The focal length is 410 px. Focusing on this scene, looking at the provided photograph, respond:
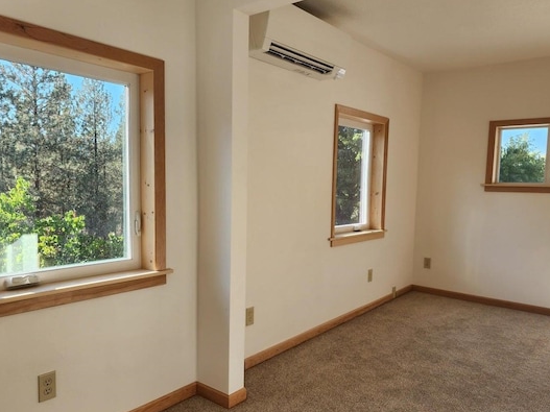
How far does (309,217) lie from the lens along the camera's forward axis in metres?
3.25

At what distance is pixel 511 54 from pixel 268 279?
320 centimetres

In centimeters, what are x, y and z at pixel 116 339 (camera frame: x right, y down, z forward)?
(-79, 66, 201)

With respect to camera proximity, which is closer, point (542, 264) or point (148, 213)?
point (148, 213)

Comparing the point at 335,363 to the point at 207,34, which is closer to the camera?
the point at 207,34

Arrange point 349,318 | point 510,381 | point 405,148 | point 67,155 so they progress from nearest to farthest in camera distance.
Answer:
point 67,155, point 510,381, point 349,318, point 405,148

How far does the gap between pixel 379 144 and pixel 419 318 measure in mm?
1724

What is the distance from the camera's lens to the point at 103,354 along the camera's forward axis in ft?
6.45

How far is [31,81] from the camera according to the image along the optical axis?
5.81 ft

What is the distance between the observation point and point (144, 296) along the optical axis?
2124 mm

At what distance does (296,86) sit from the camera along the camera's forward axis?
3.05 m

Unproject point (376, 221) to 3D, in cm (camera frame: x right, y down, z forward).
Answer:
(102, 16, 420)

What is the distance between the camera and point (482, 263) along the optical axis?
449 cm

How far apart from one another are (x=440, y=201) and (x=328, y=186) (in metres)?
1.94

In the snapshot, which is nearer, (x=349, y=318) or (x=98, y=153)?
(x=98, y=153)

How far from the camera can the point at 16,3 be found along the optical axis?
161 centimetres

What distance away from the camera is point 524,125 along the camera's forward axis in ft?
13.9

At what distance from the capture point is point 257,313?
9.33 feet

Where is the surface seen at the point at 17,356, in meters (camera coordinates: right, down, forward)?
(-1.07, 0.62, 1.66)

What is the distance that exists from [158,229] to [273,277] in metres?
1.08

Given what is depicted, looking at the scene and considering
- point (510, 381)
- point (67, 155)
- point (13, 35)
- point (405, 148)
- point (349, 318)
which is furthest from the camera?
point (405, 148)

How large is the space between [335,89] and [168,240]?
199 centimetres

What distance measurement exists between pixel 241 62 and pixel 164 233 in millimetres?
999
